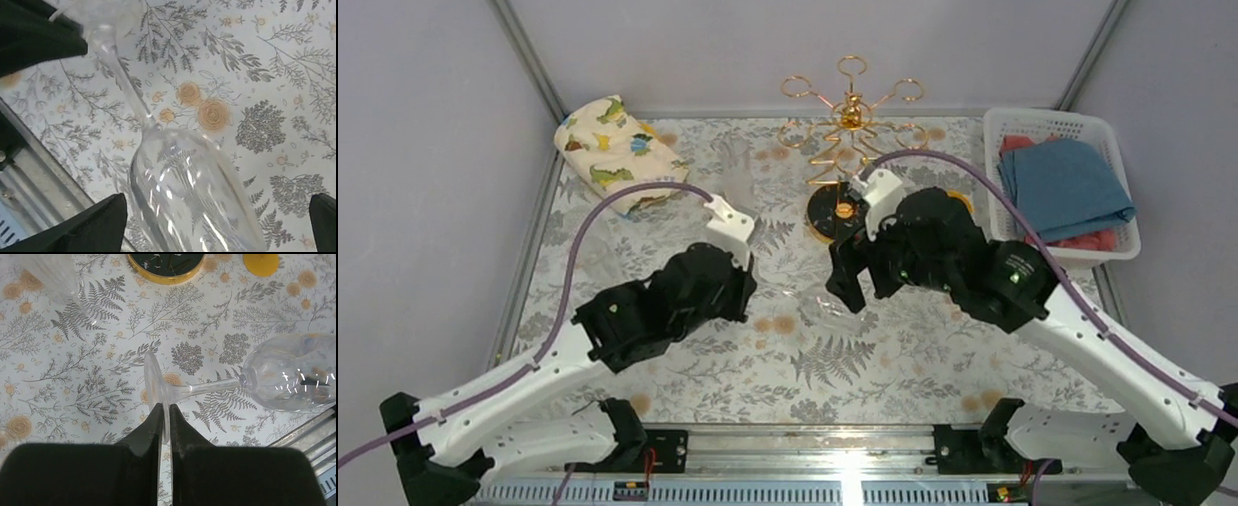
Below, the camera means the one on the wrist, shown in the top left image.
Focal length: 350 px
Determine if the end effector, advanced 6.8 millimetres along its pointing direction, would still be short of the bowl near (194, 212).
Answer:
Yep.
